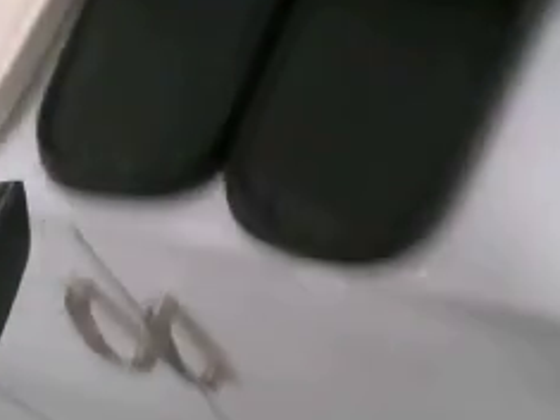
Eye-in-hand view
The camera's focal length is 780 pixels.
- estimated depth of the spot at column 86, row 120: 30.6 centimetres.
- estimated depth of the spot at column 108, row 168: 29.7 centimetres.
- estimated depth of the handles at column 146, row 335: 45.0 centimetres.
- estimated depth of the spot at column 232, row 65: 30.7 centimetres.
